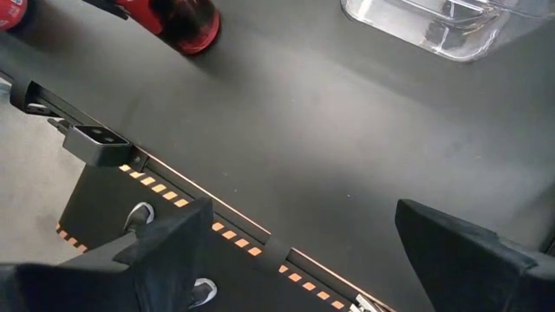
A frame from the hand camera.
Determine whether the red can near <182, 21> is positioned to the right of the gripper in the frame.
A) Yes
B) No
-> B) No
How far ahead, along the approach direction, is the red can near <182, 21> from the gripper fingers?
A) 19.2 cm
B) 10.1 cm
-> A) 19.2 cm
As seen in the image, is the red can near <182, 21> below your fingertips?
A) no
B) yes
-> A) no
